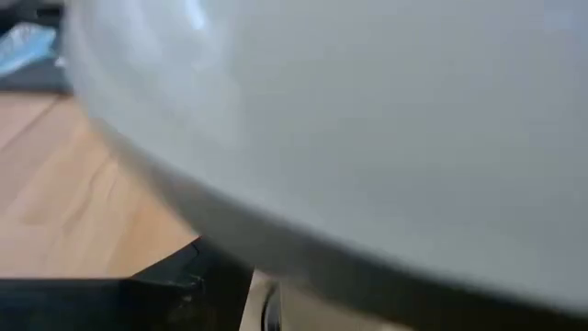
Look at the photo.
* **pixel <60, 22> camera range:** 42.0 cm.
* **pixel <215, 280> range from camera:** 6.5 cm.
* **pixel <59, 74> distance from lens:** 33.9 cm.
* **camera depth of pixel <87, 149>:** 26.6 cm.
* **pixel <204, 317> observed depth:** 6.1 cm.
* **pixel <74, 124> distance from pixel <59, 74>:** 10.0 cm.
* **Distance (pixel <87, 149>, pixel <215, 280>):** 26.6 cm.
